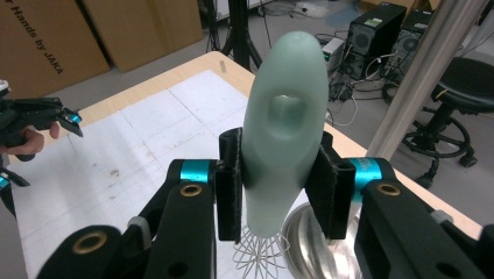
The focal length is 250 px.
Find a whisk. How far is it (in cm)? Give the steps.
Location: (283, 121)
Endpoints: (241, 149), (314, 161)
Size in pixels = √((314 − 241)² + (161 − 149)²) = 74 px
Real size ≈ 2.5 cm
Distance = focal length × real size / size in pixels = 250 × 2.5 / 74 = 8.4 cm
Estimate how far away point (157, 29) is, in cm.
187.3
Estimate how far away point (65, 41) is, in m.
1.64
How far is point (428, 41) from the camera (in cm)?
13.5
